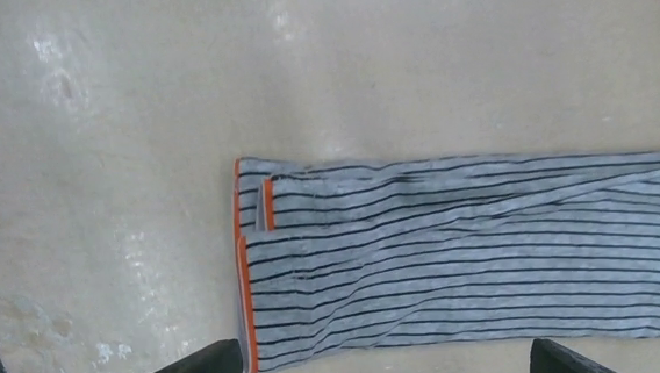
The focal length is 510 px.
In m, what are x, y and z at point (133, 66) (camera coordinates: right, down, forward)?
(-0.080, -0.048, 0.221)

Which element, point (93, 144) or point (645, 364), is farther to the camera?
point (645, 364)

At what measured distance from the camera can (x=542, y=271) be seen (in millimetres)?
229

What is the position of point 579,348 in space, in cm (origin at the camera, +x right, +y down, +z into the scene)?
(13.2, 8.5, 24.7)

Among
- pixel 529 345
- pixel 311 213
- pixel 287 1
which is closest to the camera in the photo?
pixel 311 213

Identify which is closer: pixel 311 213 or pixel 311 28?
pixel 311 213

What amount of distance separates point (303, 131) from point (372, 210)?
0.048m

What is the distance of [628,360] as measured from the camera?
9.85 inches

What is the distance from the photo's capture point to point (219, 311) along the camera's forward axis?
23.1 cm

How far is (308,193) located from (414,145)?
60mm

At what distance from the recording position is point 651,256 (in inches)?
9.08

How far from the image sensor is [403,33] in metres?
0.229

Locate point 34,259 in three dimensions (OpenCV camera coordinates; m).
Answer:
(-0.122, 0.031, 0.223)

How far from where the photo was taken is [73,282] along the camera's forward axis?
225 millimetres

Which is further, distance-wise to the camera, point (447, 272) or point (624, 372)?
point (624, 372)

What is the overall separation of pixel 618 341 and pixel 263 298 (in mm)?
192

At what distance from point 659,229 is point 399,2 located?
166 mm

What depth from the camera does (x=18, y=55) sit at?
21.8 centimetres

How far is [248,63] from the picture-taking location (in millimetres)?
225

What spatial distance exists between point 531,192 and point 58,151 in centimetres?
20.2

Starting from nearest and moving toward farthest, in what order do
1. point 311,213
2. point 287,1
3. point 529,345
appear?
1. point 311,213
2. point 287,1
3. point 529,345

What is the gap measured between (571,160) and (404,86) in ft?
0.287

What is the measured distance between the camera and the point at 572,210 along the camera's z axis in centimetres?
22.5
